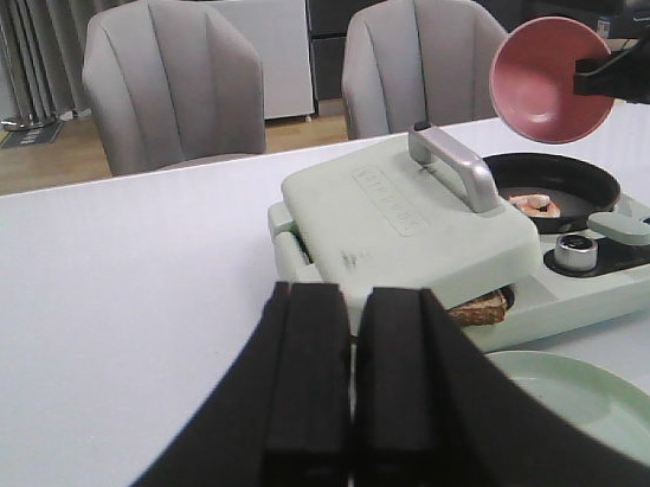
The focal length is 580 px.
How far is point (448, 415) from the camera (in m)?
0.075
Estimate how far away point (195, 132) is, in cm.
177.5
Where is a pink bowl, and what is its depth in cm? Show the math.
Pixel: (535, 100)
Opposite edges: (545, 17), (554, 142)
Size in pixels = sqrt((554 - 545)^2 + (142 - 17)^2) = 125 px
Actual size ≈ 12.5 cm
Distance from the camera = focal length * actual size / size in pixels = 580 * 12.5 / 125 = 58.0 cm
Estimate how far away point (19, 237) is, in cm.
73.6
